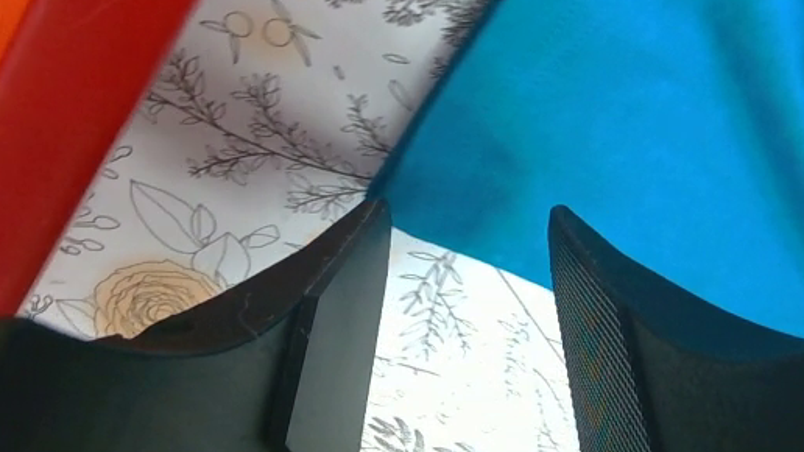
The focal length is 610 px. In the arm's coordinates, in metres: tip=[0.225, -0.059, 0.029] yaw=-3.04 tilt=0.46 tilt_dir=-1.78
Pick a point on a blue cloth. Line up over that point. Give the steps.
Blue cloth: at (725, 61)
Spot straight below the gripper: (454, 181)
Gap right in the image ≈ 0.072 m
Gap up in the image ≈ 0.031 m
Image right, in the arm's axes = (cos(yaw), sin(yaw)) = (cos(-3.04), sin(-3.04)) = (-0.995, -0.101)
Image up, in the arm's axes = (-sin(yaw), cos(yaw)) = (0.101, -0.995)
Move = gap right × image right + gap up × image up = 0.072 × (-0.995, -0.101) + 0.031 × (0.101, -0.995) = (-0.069, -0.038) m
Target = tip + move = (0.225, -0.059) + (-0.069, -0.038) = (0.156, -0.097) m
Distance to move = √((-0.069)² + (-0.038)²) = 0.079 m
Lined up before the move (within 0.02 m)? 0.079 ≥ 0.02, so no
